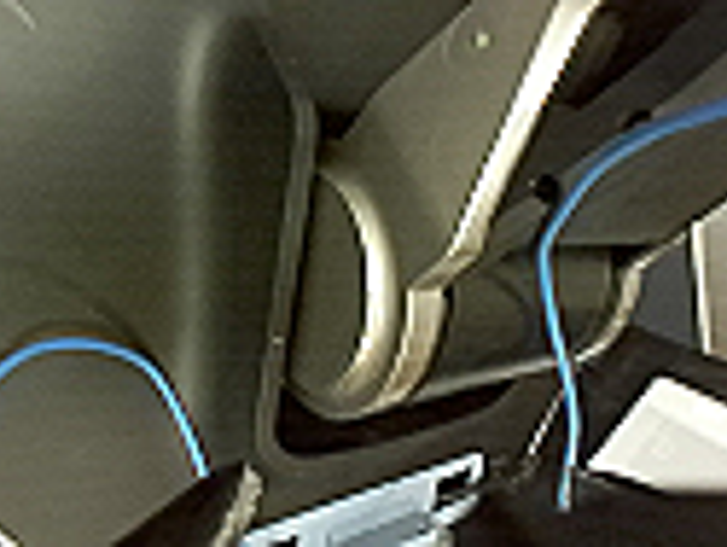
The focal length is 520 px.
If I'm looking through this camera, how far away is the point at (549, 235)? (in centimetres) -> 20.5 cm
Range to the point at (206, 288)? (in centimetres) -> 23.2 cm
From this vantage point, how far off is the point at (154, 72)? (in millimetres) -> 205 mm
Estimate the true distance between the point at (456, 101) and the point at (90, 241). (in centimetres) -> 15.1 cm
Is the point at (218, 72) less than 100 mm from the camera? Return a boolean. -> false
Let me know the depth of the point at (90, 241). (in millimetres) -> 203 mm
